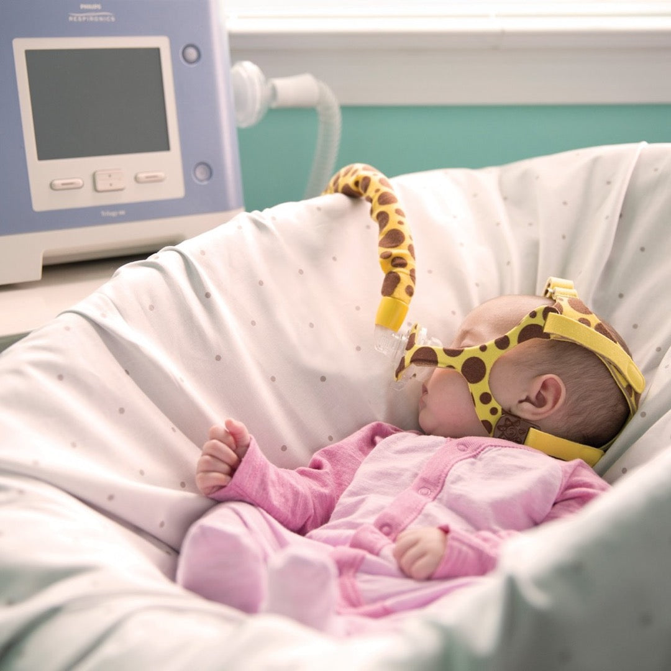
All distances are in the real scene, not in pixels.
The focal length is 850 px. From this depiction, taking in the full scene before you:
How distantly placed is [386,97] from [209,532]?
3.19 feet

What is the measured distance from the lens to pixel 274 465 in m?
0.93

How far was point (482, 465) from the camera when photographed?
0.88m

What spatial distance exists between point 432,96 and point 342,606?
98 cm

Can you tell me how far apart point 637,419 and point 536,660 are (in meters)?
0.50

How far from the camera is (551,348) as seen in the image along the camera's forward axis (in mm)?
942

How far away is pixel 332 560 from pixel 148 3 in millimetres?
712

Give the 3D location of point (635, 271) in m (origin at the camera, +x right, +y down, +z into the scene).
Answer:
(0.38, -0.08, 1.08)

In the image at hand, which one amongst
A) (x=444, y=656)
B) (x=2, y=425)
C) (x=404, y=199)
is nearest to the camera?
(x=444, y=656)

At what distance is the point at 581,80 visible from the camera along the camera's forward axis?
1445mm

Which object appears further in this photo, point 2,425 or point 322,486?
point 322,486

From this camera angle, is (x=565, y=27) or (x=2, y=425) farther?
(x=565, y=27)

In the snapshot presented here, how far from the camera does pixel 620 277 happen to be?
3.56ft

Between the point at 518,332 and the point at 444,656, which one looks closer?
the point at 444,656

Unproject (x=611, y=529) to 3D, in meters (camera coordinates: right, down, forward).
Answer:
(0.16, 0.11, 0.50)

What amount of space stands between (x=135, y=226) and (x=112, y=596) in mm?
617

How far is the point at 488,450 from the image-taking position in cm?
90

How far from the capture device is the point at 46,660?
516mm

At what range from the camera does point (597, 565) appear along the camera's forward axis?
0.49 metres

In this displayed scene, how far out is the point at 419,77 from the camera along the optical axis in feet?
4.74

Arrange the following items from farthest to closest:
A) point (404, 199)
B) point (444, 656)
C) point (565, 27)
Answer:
point (565, 27), point (404, 199), point (444, 656)

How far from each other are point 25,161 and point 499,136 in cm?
83

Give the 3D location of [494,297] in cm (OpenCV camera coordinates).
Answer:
(20, -5, 110)
